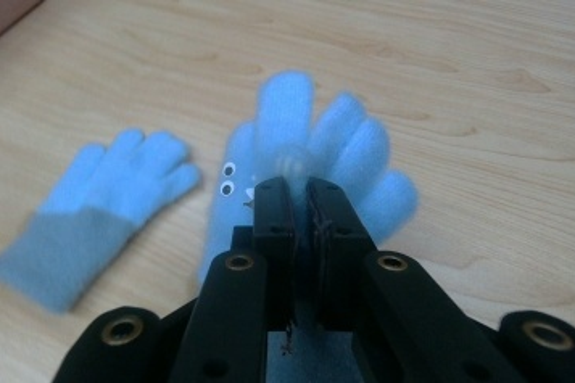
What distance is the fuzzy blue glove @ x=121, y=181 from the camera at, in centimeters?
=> ~22.3 cm.
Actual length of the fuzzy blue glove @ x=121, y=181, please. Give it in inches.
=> ~5.0 in.
